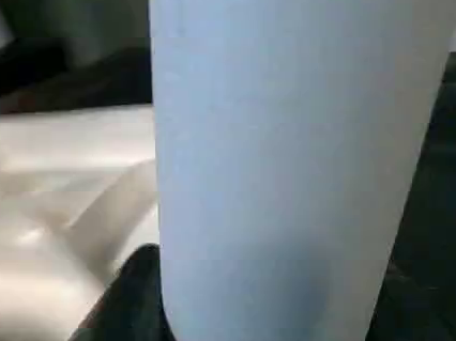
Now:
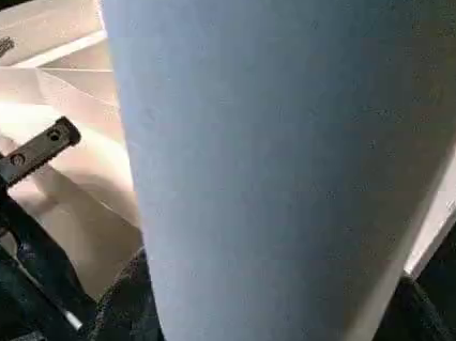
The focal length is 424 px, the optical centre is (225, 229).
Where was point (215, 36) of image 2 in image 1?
out of view
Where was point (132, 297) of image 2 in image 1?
on the gripper
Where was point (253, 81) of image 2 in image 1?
out of view
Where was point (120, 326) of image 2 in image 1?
on the gripper
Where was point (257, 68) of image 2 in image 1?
out of view
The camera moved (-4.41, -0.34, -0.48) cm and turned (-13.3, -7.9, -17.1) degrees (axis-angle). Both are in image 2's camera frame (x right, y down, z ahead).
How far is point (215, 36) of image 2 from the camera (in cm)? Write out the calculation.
In image 1: out of view, so can't triangulate
Estimated depth ~ 4.0 cm
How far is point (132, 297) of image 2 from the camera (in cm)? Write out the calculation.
In image 1: it moves with the camera, so can't triangulate
Estimated depth ~ 7.4 cm
